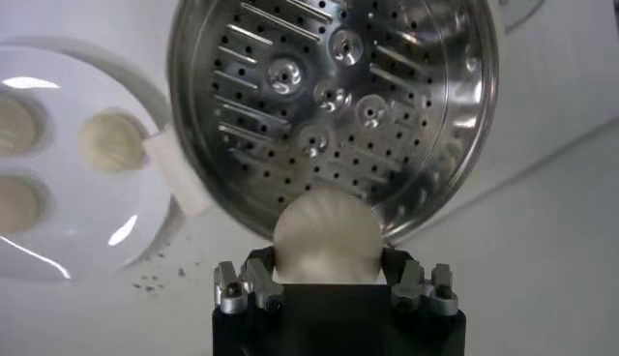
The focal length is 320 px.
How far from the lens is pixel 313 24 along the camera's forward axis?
1.055ft

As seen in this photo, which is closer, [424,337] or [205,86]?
[424,337]

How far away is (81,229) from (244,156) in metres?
0.31

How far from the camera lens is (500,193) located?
0.58m

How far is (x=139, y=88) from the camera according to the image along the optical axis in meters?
0.44

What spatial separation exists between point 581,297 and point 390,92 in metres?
0.71

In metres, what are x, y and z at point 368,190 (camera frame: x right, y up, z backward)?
(0.066, -0.013, -0.374)

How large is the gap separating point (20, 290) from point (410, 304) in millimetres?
592

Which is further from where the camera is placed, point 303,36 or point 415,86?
point 415,86

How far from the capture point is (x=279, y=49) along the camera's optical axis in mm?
321

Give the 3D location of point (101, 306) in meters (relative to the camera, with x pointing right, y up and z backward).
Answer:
(-0.337, -0.201, -0.499)

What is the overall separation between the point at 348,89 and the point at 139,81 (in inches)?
11.69

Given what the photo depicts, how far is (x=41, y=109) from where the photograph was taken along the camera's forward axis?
417mm

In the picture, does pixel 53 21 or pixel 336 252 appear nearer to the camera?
pixel 336 252

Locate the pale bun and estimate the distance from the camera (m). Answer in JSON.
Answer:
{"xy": [327, 237], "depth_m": 0.230}

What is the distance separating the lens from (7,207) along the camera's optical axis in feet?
1.36

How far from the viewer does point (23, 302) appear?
47.6 cm

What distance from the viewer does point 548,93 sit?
0.56 m
